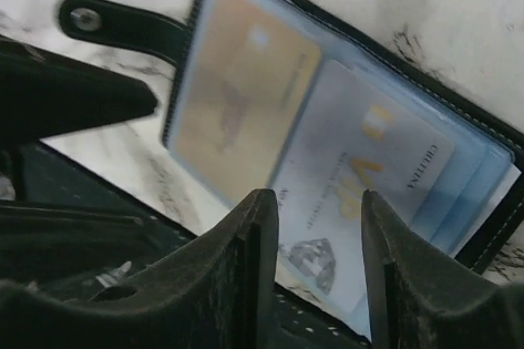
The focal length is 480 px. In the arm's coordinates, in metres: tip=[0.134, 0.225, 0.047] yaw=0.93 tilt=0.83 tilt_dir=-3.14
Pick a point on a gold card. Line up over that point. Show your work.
Gold card: at (252, 70)
Going straight down, the gripper lands at: (363, 176)
Error right in the image ~ -0.051 m
Error up in the image ~ 0.035 m
Image right, in the arm's axes = (cos(yaw), sin(yaw)) = (cos(0.93), sin(0.93)) = (0.598, 0.802)
Image up, in the arm's axes = (-sin(yaw), cos(yaw)) = (-0.802, 0.598)
Move = error right * image right + error up * image up = -0.051 * (0.598, 0.802) + 0.035 * (-0.802, 0.598) = (-0.059, -0.020) m
New position = tip + move = (0.134, 0.225) + (-0.059, -0.020) = (0.075, 0.205) m
Distance to move = sqrt((-0.059)**2 + (-0.020)**2) = 0.062 m
Lined up already (within 0.02 m)? 0.062 >= 0.02, so no
